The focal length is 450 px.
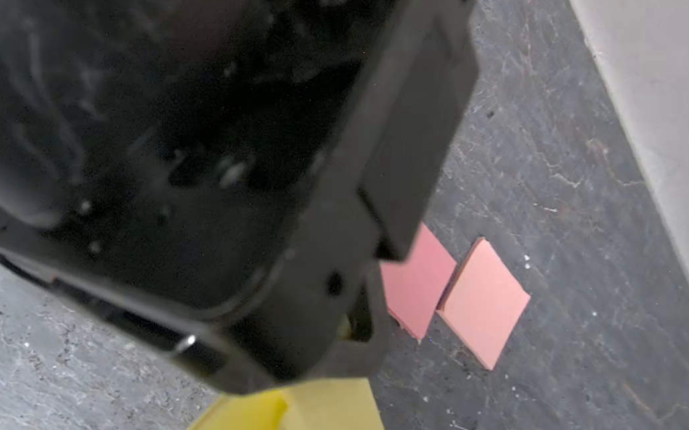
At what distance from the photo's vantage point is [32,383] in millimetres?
223

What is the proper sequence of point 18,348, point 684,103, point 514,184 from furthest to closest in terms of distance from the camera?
point 684,103 → point 514,184 → point 18,348

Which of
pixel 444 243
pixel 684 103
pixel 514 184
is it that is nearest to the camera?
pixel 444 243

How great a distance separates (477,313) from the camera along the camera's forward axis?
0.40 m

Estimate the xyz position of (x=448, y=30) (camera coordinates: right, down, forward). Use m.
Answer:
(0.014, -0.025, 0.067)

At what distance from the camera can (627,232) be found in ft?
1.74

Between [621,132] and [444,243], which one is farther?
[621,132]

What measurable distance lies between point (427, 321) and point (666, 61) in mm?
380

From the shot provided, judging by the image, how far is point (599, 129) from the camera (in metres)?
0.51

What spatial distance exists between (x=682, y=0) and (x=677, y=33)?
0.103 ft

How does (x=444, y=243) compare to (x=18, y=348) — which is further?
(x=444, y=243)

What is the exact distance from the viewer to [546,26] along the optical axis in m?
0.48

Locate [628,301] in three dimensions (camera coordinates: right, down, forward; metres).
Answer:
(0.296, 0.086, 0.524)

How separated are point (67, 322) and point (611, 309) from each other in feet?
1.67

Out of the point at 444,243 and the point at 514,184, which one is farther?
the point at 514,184

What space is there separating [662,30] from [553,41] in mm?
110

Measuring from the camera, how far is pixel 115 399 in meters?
0.24

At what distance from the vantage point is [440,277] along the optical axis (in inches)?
14.87

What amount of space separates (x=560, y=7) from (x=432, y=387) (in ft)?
1.24

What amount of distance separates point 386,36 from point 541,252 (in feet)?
1.44

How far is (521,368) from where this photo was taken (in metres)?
0.43

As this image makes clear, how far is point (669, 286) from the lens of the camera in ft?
1.87

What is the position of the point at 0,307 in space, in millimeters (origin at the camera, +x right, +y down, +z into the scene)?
(-186, 47, 217)
